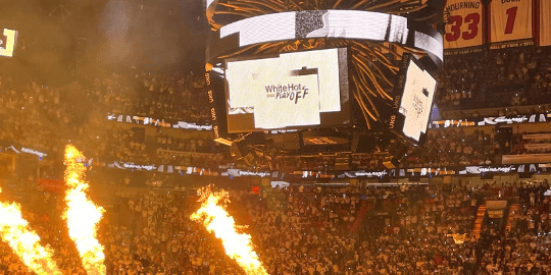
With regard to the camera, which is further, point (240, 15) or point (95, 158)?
point (95, 158)

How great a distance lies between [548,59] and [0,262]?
73.2 feet

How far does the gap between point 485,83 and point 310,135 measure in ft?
62.9

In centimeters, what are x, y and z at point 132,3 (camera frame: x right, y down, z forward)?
(-636, -595, 3317)

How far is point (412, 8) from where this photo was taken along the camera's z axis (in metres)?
14.7

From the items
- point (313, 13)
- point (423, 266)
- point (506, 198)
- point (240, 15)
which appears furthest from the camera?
point (506, 198)

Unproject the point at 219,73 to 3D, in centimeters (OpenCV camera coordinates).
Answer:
(-112, -128, 1498)

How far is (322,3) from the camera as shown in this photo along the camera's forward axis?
43.9 ft

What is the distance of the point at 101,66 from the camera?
32.8m

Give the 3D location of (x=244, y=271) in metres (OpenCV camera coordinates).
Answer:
(-1.14, 4.91, 27.17)

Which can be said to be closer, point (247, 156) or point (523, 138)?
point (247, 156)

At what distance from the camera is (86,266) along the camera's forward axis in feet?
80.7

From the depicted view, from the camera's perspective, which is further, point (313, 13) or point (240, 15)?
point (240, 15)

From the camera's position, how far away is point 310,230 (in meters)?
29.7

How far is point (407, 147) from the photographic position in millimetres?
15785

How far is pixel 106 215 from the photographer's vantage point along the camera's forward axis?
31.5 m

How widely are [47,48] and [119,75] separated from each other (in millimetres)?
3868

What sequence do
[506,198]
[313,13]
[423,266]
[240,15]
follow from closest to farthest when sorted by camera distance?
[313,13] < [240,15] < [423,266] < [506,198]

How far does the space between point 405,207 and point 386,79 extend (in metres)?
16.2

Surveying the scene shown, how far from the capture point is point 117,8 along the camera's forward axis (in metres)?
32.8

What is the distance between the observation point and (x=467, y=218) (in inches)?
1093

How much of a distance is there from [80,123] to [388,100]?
19479 millimetres

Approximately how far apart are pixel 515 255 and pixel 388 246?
4686 millimetres
